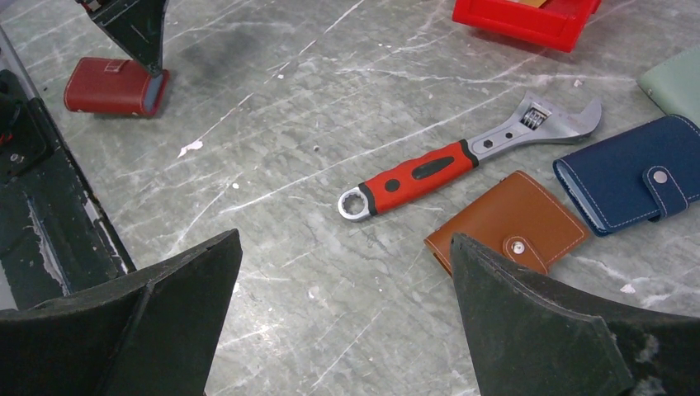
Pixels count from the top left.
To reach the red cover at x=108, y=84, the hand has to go left.
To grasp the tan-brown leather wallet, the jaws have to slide right.
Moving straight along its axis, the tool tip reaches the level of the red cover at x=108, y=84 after 0.298 m.
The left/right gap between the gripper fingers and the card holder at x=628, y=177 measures 0.222 m right.
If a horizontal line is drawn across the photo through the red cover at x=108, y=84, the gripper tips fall below it.
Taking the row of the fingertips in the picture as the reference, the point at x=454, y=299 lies below it.
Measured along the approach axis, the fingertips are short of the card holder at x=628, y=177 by 0.112 m.
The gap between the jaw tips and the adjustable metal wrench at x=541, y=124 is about 0.262 m.
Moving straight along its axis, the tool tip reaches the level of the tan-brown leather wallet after 0.092 m.
